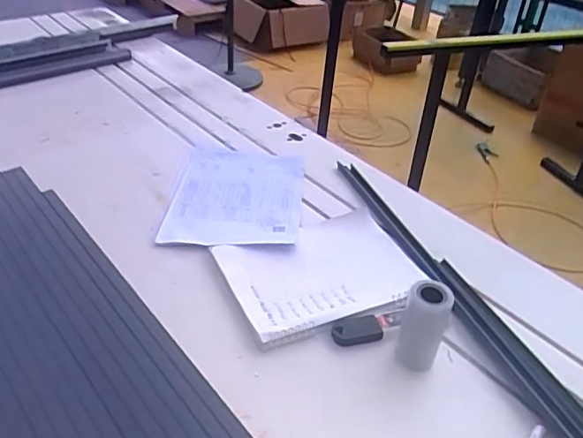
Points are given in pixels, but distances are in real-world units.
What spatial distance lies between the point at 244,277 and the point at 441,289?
26.5 centimetres

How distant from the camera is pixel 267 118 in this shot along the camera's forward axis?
1.15 meters

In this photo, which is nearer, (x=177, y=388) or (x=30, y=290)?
(x=177, y=388)

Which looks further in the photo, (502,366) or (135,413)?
(502,366)

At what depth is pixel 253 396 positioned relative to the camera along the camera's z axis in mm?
607

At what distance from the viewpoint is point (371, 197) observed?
0.91m

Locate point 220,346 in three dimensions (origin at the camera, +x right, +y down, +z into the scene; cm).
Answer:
(-8.5, 15.3, 65.7)

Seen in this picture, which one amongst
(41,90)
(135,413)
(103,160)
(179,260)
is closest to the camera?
(135,413)

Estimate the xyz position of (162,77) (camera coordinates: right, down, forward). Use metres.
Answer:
(-0.308, -0.340, 1.310)

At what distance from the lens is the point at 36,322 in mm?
667

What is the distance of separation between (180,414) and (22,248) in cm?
36.0

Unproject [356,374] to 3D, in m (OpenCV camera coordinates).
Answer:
(0.076, 0.183, 0.640)

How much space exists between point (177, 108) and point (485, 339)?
80.2cm

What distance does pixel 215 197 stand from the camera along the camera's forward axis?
3.026 feet

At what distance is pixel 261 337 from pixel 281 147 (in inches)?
19.70

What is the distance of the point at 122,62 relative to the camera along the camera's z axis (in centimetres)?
134.3

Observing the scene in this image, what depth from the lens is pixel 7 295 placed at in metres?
0.70

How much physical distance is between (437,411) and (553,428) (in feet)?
0.41

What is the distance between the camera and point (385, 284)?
2.417 feet

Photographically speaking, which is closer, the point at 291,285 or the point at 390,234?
the point at 291,285

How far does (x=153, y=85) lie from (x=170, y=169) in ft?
1.24

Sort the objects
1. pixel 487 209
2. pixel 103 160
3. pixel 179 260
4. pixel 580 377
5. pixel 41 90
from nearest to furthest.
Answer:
1. pixel 580 377
2. pixel 179 260
3. pixel 103 160
4. pixel 41 90
5. pixel 487 209

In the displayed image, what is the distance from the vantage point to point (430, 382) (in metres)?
0.64
